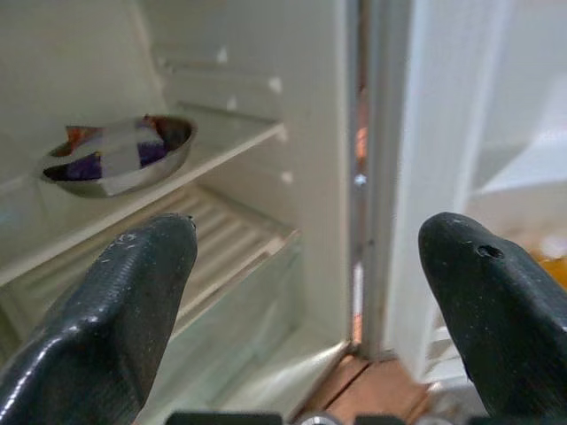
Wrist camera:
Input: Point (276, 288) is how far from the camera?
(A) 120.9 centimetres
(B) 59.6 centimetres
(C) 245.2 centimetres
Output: (B)
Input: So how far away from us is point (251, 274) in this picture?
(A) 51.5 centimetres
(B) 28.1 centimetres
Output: (A)
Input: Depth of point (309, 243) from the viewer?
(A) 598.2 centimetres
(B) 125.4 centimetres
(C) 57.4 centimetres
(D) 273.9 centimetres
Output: (C)
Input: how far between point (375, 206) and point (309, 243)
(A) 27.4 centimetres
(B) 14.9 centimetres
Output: (B)
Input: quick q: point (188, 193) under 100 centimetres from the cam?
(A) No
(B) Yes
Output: (B)
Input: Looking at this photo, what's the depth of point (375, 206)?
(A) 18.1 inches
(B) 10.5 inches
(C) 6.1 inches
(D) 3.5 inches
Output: (A)
